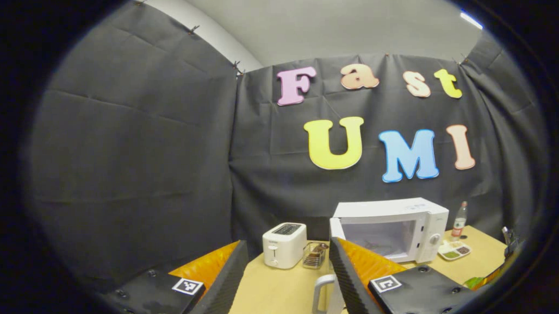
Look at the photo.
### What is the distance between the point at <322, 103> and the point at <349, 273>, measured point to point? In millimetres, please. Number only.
1100

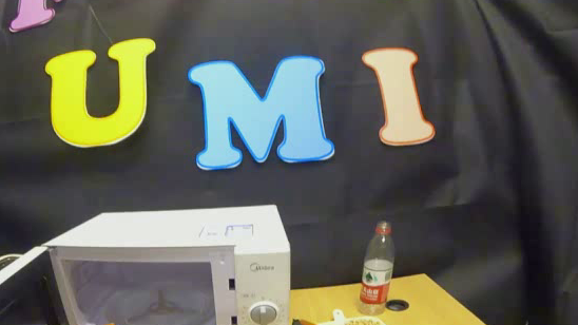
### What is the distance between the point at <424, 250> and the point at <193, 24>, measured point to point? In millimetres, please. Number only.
903

